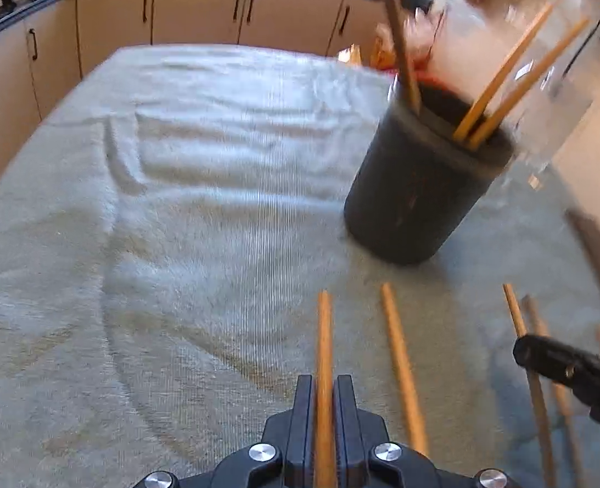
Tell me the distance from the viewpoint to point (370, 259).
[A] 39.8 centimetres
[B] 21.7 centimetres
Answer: [B] 21.7 centimetres
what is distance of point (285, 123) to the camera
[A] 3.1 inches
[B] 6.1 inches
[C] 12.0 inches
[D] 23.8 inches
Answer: [C] 12.0 inches
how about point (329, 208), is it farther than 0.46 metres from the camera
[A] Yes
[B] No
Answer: [B] No
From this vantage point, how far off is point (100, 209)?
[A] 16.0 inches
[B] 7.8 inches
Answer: [B] 7.8 inches
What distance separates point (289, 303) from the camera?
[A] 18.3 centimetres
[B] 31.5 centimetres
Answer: [A] 18.3 centimetres
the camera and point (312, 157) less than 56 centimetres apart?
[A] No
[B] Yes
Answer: [B] Yes
